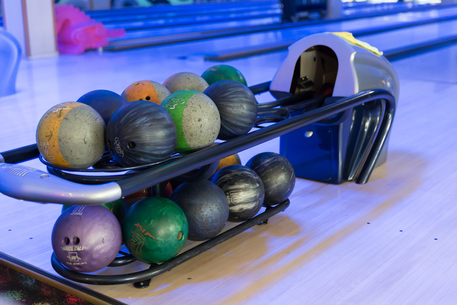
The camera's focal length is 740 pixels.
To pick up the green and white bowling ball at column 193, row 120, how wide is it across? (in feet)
0.7 feet

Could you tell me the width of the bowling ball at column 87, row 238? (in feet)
0.7 feet

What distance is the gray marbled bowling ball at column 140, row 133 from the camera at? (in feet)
7.5 feet

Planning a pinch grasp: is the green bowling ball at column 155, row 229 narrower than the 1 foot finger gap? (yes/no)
yes

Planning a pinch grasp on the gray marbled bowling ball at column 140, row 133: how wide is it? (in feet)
0.7 feet

